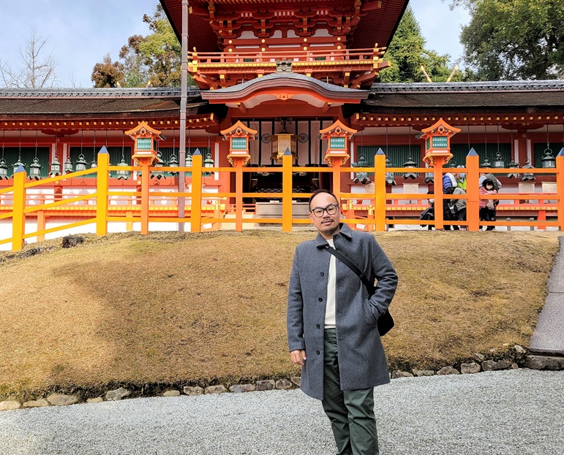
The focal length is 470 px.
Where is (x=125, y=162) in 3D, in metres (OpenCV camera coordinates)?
(-4.68, -1.95, 13.97)

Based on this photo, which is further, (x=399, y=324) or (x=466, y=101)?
(x=466, y=101)

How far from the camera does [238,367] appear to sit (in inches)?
178

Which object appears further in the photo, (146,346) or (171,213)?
(171,213)

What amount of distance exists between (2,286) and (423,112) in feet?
34.4

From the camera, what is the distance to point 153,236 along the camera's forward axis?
7901 millimetres

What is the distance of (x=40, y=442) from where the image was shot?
10.5ft

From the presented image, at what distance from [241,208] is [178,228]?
1.62 meters

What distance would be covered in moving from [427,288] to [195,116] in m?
9.07

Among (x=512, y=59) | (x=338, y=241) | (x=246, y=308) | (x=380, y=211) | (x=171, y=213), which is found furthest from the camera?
(x=512, y=59)

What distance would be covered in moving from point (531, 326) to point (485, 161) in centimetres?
944

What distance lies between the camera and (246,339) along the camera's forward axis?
492 centimetres

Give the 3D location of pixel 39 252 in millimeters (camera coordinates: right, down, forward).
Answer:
(-4084, 416, 7895)

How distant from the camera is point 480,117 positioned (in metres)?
12.5

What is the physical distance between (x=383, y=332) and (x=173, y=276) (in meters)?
4.05

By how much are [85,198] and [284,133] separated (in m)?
6.91

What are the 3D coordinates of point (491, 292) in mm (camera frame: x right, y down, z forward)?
(2514, 780, 5701)

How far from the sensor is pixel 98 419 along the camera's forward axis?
3654mm

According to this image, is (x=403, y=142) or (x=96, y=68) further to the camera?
(x=96, y=68)

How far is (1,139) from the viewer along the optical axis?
553 inches

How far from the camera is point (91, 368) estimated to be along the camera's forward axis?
450 centimetres

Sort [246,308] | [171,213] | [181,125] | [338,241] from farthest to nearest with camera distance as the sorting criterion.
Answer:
[171,213]
[181,125]
[246,308]
[338,241]

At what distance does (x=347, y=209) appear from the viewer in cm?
1021
